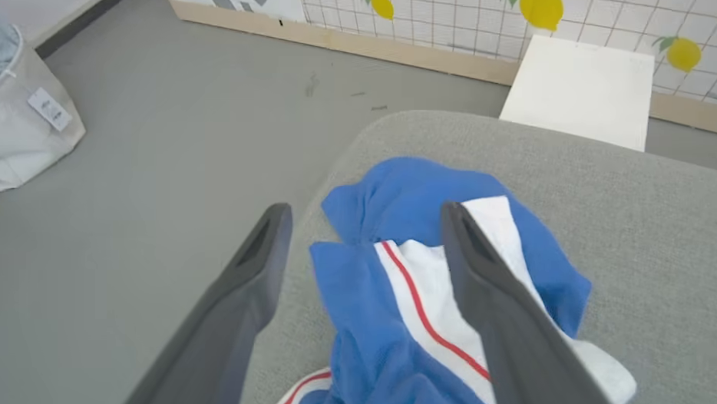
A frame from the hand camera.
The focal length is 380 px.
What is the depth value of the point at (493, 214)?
Roughly 251mm from the viewpoint.
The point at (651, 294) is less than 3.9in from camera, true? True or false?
false
